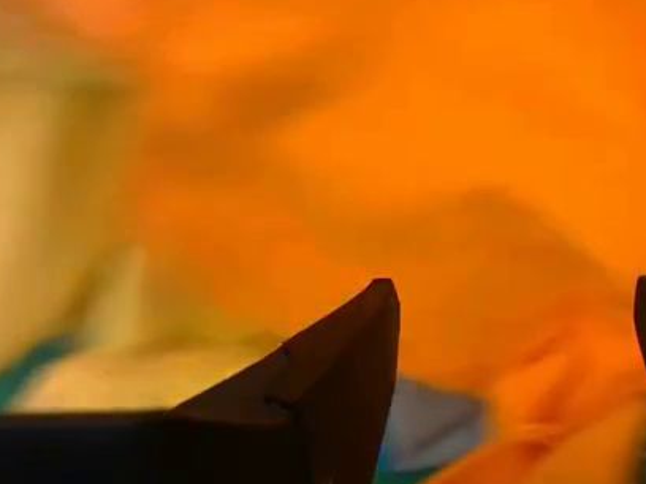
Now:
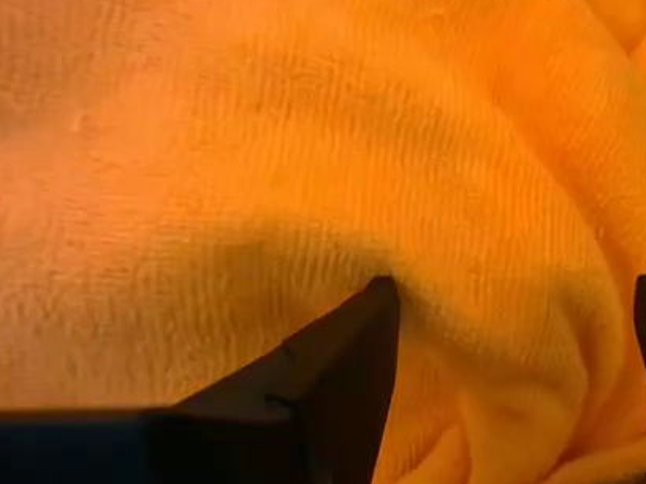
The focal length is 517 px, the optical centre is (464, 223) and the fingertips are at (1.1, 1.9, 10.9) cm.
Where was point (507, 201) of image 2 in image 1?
[642, 191]
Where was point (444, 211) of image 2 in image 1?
[600, 189]
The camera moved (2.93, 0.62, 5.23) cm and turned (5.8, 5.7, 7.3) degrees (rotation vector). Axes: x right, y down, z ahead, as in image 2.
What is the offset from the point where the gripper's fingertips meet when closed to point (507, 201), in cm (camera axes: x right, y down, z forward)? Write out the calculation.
Same point in image 1: (642, 191)
Lens distortion: small
Corrected for the turn = (642, 191) rotated by (-5.8, -5.7, -7.3) degrees = (584, 225)
Shift in x = 584 − 507 = 77 px
Pixels from centre = 584 − 464 = 120 px
Depth = (focal length × move right − pixels from centre × move ahead) / shift = (517 × 2.93 − 120 × 5.23) / 77 = (1514.81 − 627.6) / 77 = 887.21 / 77 = 11.5 cm
Right of the camera = (x − centre x) × depth / focal length = (507 − 464) × 11.5 / 517 = 1.0 cm
Down from the camera = (y − centre y) × depth / focal length = (201 − 223) × 11.5 / 517 = -0.5 cm
Offset = (right, down, depth) − fingertips = (1.0, -0.5, 11.5) − (1.1, 1.9, 10.9) = (-0.1, -2.4, 0.6) cm
Would the fingertips close on that exact spot? no
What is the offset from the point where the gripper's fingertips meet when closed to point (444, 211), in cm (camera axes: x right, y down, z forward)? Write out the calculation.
Same point in image 1: (600, 189)
Lens distortion: small
Corrected for the turn = (600, 189) rotated by (-5.8, -5.7, -7.3) degrees = (544, 228)
Shift in x = 544 − 444 = 100 px
Pixels from centre = 544 − 464 = 80 px
Depth = (focal length × move right − pixels from centre × move ahead) / shift = (517 × 2.93 − 80 × 5.23) / 100 = (1514.81 − 418.4) / 100 = 1096.41 / 100 = 11.0 cm
Right of the camera = (x − centre x) × depth / focal length = (444 − 464) × 11.0 / 517 = -0.4 cm
Down from the camera = (y − centre y) × depth / focal length = (211 − 223) × 11.0 / 517 = -0.3 cm
Offset = (right, down, depth) − fingertips = (-0.4, -0.3, 11.0) − (1.1, 1.9, 10.9) = (-1.5, -2.2, 0.1) cm
Would the fingertips close on that exact spot? no
